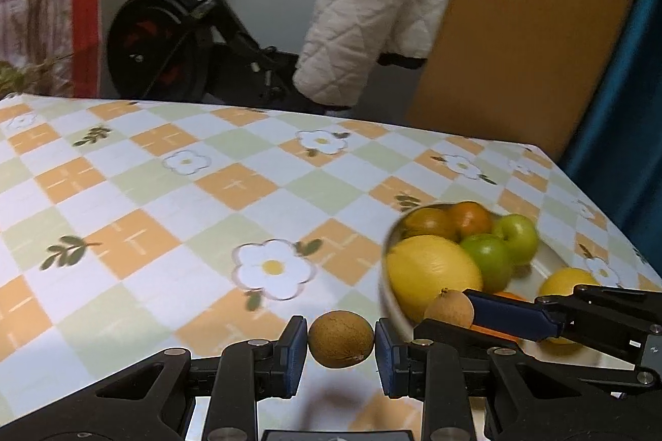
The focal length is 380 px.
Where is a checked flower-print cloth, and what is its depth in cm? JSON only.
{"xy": [145, 217], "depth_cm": 26.3}
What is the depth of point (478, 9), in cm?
52.8
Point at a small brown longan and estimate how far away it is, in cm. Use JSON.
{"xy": [341, 338], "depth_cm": 14.6}
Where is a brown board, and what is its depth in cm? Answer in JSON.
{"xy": [525, 20], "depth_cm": 51.1}
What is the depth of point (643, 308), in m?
0.13
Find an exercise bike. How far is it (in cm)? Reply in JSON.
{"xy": [180, 35], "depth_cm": 95.2}
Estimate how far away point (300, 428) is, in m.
0.18
